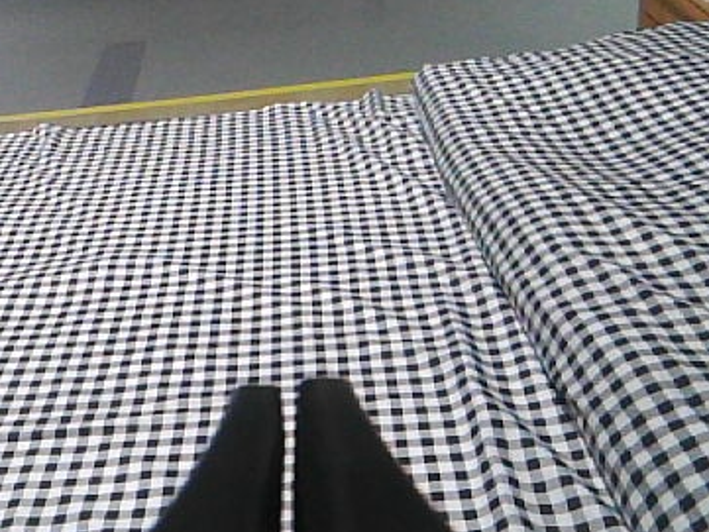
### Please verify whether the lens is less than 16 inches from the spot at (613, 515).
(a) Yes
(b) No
(b) No

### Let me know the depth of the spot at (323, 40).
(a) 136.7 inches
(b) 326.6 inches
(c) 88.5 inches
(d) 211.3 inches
(a) 136.7 inches

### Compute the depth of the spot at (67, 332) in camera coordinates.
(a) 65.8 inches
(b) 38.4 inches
(b) 38.4 inches

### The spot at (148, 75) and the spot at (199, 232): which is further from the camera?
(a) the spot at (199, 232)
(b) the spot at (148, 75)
(b) the spot at (148, 75)

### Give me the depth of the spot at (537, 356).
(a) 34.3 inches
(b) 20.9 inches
(a) 34.3 inches

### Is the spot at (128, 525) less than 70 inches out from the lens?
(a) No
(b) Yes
(b) Yes

